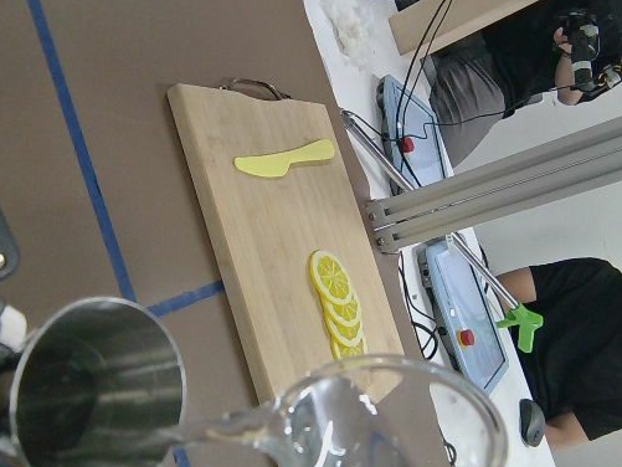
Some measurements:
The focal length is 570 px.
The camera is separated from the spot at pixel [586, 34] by 111.9 cm.
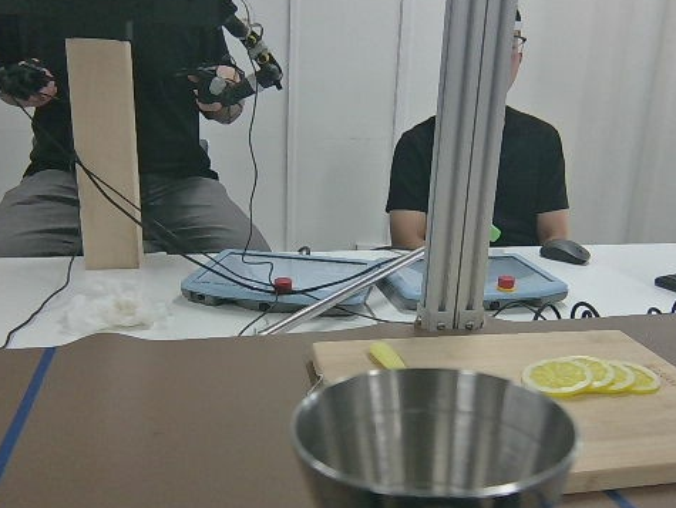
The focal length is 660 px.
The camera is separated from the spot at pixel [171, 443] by 48.0 cm.
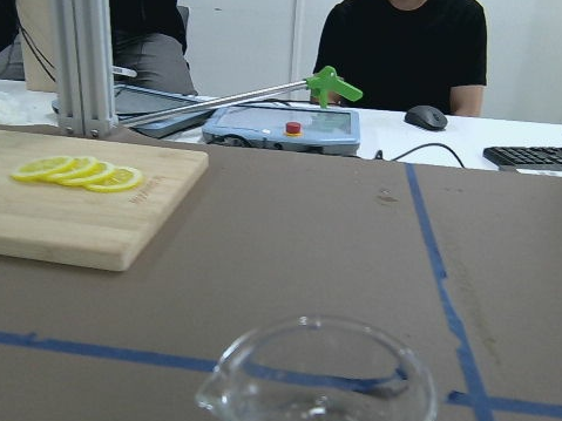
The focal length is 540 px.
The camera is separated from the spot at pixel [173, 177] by 53.6 cm.
